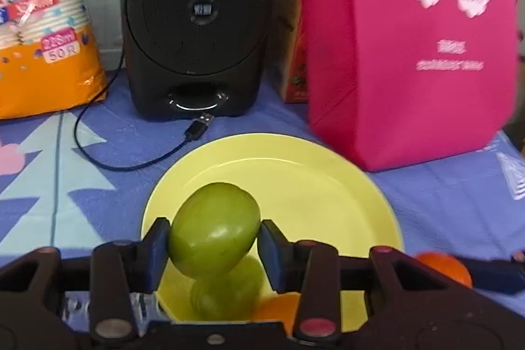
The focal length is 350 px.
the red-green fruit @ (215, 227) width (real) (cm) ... 3.4
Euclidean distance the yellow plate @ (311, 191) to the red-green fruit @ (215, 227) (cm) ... 16.1
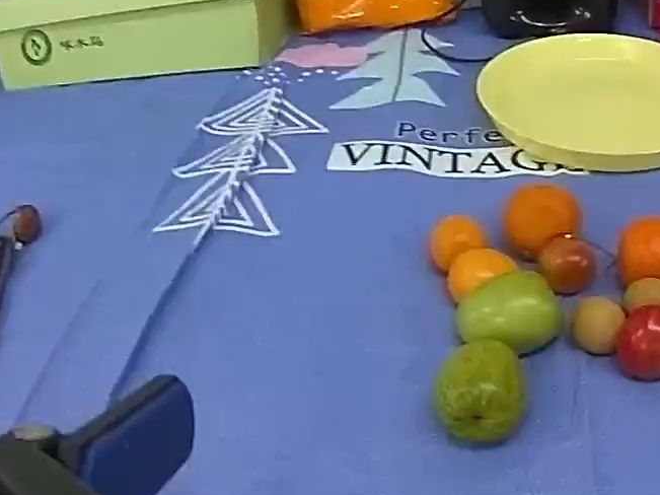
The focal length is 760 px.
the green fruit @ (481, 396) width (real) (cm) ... 3.7
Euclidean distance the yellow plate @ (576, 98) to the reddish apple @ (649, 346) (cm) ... 28.8
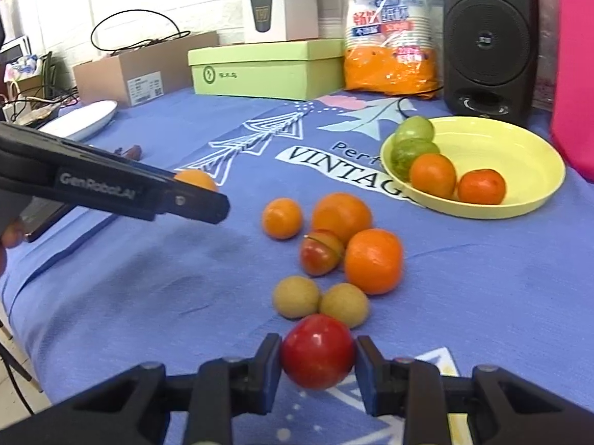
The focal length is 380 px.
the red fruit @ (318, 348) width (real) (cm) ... 2.5
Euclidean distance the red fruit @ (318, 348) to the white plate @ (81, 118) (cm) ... 77.2
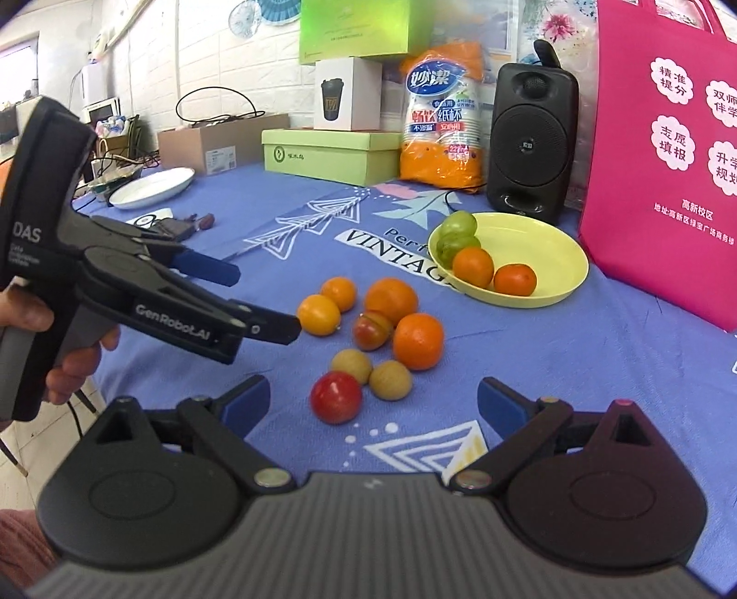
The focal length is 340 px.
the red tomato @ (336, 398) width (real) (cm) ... 3.0
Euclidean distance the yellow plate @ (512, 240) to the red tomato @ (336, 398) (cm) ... 32.4
